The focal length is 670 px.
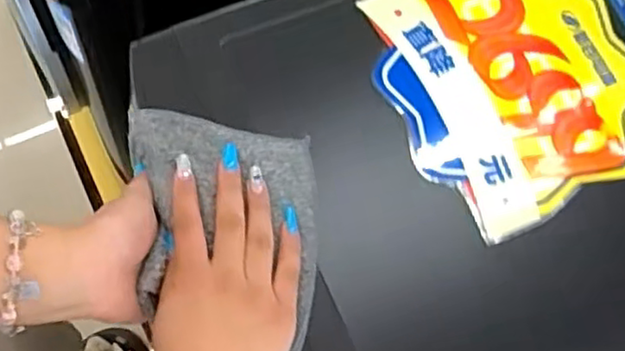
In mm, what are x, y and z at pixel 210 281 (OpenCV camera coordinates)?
(-65, 67, 416)

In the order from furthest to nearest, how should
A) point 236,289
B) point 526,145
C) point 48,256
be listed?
point 526,145
point 236,289
point 48,256

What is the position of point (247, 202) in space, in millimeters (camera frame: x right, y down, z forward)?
(-45, 18, 446)

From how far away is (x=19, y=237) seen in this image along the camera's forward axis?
37.3 centimetres

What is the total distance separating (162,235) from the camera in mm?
446

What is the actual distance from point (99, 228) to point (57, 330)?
0.748ft

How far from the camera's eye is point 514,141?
19.93 inches

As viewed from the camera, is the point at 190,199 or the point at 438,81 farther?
the point at 438,81

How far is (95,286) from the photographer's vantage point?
0.382 metres

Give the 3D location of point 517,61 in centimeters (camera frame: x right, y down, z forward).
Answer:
(15.1, -8.5, 53.0)

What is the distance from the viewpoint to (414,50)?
518 mm

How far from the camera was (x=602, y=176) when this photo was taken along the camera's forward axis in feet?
1.666

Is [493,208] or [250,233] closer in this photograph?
[250,233]

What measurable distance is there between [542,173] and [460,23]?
12.8cm

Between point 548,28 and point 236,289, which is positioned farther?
point 548,28

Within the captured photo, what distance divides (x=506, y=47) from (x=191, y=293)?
0.988 ft

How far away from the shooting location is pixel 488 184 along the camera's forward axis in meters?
0.491

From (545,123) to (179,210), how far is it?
0.900ft

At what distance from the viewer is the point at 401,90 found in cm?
51.2

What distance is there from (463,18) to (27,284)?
14.56 inches

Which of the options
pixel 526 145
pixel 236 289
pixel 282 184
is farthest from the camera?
pixel 526 145

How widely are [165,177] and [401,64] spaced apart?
0.646 ft

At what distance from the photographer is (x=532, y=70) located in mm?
529
